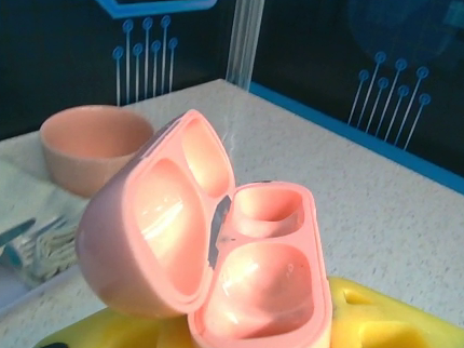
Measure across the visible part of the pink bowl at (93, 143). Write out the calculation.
Actual size ~ 11.4 cm
Edge pixels: (50, 177), (120, 107)
Size in pixels = sqrt((120 - 50)**2 + (177 - 107)**2) = 99 px
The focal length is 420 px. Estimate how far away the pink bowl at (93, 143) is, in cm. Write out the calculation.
Distance = focal length * actual size / size in pixels = 420 * 11.4 / 99 = 48.4 cm
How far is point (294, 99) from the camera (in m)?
0.83
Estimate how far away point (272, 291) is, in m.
0.07
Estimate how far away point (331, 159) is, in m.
0.64
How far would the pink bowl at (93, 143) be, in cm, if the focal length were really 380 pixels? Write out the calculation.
Distance = focal length * actual size / size in pixels = 380 * 11.4 / 99 = 43.8 cm
